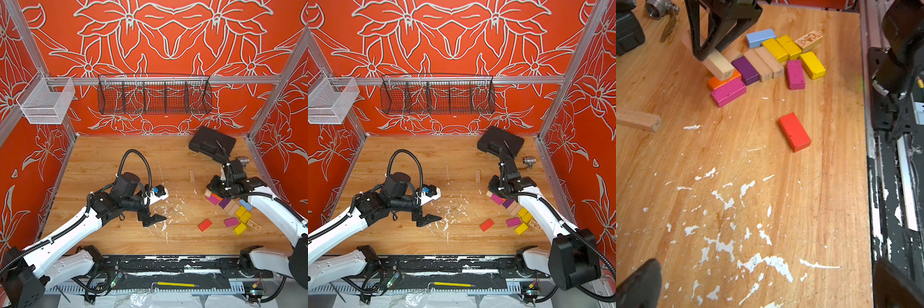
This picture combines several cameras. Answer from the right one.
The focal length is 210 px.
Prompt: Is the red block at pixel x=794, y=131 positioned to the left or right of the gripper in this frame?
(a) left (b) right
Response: (b) right

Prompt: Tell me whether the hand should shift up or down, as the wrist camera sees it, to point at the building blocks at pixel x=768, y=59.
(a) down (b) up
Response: (b) up

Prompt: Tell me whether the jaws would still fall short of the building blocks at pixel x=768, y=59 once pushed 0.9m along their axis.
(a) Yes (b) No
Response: (b) No

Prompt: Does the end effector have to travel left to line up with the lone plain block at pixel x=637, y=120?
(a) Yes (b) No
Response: (a) Yes

